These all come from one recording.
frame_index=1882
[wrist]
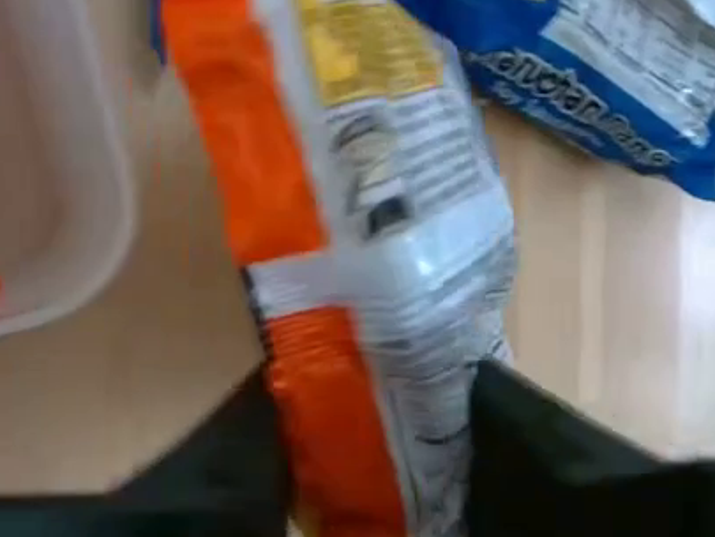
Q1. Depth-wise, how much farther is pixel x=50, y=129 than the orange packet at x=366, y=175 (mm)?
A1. 66

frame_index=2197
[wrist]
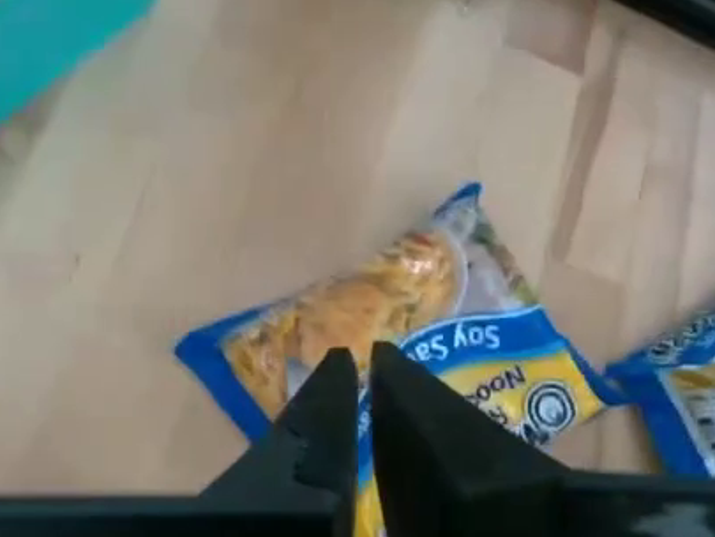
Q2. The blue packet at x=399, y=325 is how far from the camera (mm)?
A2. 245

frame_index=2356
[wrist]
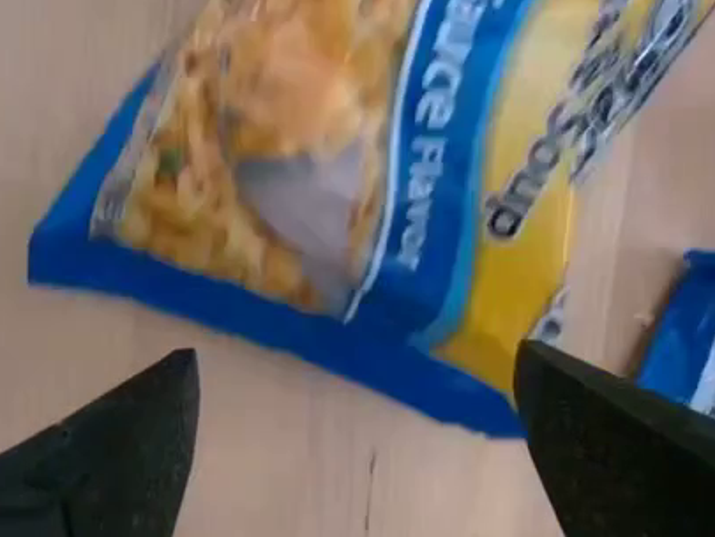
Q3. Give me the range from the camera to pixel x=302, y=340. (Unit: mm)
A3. 141

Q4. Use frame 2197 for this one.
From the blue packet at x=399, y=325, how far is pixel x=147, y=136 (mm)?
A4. 138

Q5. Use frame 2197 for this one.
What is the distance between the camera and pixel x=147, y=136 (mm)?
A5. 247

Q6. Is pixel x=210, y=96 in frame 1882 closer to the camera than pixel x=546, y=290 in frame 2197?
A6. yes

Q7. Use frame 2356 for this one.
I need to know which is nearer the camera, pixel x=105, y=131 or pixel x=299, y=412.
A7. pixel x=105, y=131

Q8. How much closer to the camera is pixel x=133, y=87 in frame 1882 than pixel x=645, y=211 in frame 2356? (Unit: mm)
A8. 44

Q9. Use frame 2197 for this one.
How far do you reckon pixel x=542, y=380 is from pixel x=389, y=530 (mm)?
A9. 196

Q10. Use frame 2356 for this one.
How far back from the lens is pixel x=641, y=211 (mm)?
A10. 197

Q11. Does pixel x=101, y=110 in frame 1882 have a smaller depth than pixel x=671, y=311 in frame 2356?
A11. yes

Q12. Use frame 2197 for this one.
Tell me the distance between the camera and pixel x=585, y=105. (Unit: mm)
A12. 334

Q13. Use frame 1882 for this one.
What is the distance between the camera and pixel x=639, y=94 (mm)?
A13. 201

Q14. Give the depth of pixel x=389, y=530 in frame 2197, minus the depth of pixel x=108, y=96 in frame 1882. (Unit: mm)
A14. -65

